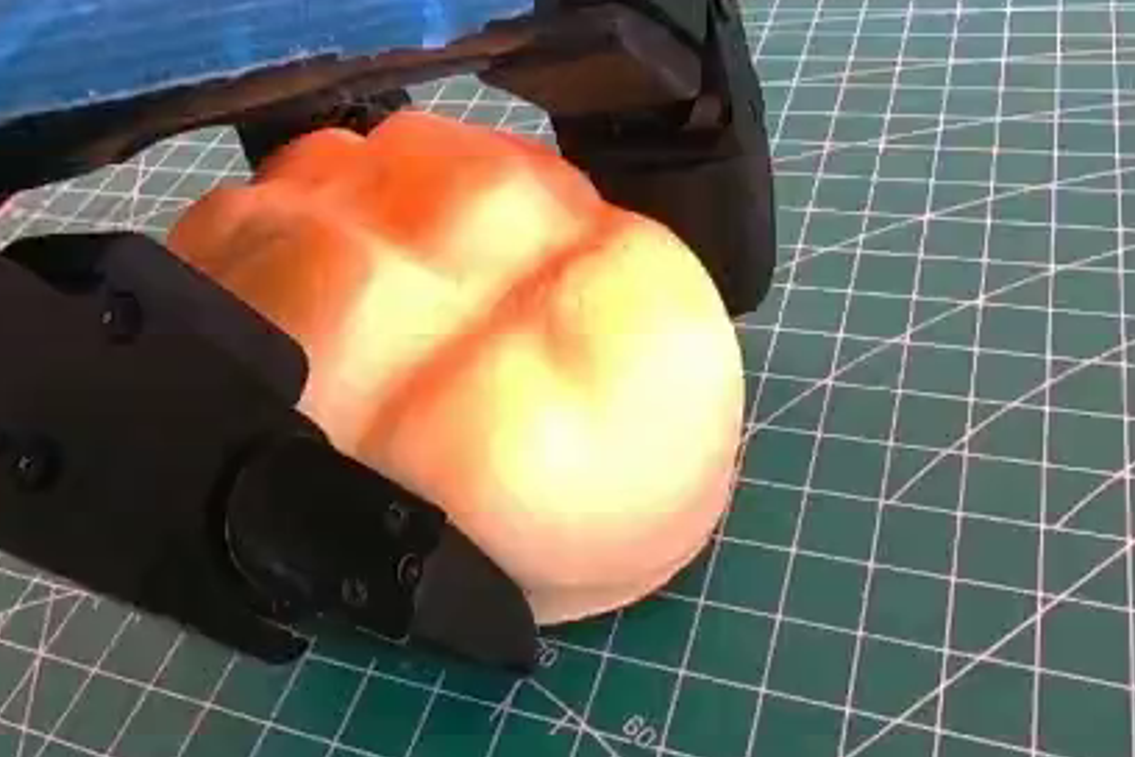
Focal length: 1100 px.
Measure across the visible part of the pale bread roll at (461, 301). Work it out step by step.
Physical size ≈ 7.1 cm
Endpoints: (288, 148), (717, 527)
Size in pixels = √((717 − 288)² + (527 − 148)²) = 572 px
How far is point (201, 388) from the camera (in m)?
0.086
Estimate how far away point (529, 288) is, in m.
0.130
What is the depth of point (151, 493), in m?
0.083
